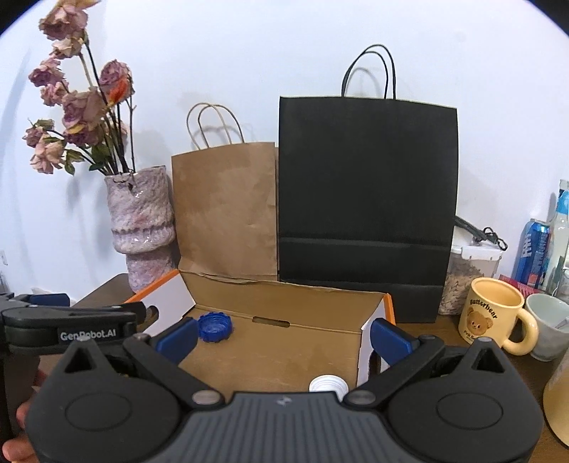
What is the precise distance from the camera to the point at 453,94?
340mm

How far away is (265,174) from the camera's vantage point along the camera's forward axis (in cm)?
40.8

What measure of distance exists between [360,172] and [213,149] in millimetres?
246

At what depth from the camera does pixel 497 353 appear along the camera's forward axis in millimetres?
65

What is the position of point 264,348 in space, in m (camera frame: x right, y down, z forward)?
(-0.028, 0.122, 0.341)

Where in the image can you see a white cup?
[549, 326]

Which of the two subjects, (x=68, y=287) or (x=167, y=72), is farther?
(x=68, y=287)

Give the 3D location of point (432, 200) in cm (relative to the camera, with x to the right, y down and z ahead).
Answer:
(20.2, -7.8, 31.5)

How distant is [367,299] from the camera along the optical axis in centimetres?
34.0

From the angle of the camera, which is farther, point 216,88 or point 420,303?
point 216,88

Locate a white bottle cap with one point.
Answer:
(327, 385)

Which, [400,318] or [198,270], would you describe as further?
[198,270]

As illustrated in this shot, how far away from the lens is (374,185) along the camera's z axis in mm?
330

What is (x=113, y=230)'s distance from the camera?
416 mm

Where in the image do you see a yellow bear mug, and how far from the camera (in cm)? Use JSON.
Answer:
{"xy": [494, 317], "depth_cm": 27.1}

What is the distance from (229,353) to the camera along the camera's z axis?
1.089ft

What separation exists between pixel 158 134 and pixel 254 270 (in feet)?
1.165

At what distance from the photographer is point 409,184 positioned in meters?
0.318

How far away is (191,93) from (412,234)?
47.5cm

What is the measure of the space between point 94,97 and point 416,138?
18.58 inches
